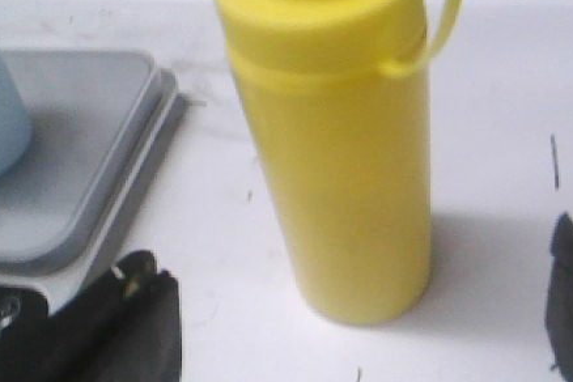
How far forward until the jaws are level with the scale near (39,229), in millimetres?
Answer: roughly 151 millimetres
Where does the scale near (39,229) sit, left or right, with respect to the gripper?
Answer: left
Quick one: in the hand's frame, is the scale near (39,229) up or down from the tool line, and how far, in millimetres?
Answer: down: 76 millimetres
